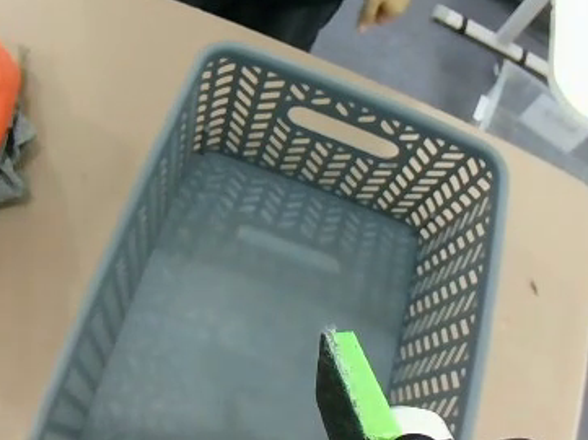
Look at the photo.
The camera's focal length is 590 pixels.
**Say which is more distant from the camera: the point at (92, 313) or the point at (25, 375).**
point at (25, 375)

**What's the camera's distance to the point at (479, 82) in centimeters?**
180.1

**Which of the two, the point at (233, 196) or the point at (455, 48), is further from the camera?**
point at (455, 48)

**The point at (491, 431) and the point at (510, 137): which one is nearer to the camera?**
point at (491, 431)

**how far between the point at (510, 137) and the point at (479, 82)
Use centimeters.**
23.5

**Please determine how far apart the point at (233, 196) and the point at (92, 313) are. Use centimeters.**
19.0

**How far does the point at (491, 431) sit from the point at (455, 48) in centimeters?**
161.6

